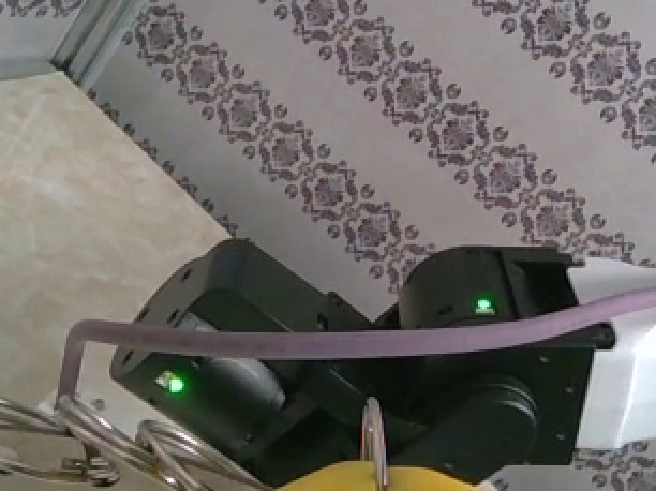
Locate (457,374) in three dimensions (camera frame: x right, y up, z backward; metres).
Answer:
(0.045, -0.044, -0.293)

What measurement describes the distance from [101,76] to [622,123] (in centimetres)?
54.2

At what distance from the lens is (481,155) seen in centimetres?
78.1

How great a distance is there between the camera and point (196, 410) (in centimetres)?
31.0

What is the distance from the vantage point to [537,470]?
0.841 metres

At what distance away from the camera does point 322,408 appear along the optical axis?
0.309m

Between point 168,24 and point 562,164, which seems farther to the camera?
point 168,24

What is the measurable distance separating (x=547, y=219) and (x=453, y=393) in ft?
1.678

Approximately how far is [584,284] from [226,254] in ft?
0.451

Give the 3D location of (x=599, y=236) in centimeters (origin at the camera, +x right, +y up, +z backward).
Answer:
(24.8, 0.8, -75.9)

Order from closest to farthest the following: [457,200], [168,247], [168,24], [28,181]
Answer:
[28,181], [168,247], [457,200], [168,24]

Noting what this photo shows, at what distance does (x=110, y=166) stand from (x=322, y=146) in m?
0.204

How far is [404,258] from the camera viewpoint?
0.837m

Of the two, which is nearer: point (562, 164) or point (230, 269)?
point (230, 269)

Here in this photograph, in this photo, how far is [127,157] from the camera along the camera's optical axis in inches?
31.65

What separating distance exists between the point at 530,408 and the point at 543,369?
0.014 metres

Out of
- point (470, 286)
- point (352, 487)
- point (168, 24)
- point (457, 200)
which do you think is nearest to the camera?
point (352, 487)

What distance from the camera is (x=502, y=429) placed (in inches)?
11.36

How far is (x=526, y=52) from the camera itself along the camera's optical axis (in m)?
0.741

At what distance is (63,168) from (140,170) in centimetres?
8.7

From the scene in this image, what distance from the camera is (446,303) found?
0.305 m

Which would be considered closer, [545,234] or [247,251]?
[247,251]

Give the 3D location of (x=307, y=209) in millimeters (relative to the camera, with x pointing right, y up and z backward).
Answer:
(-20, 38, -862)
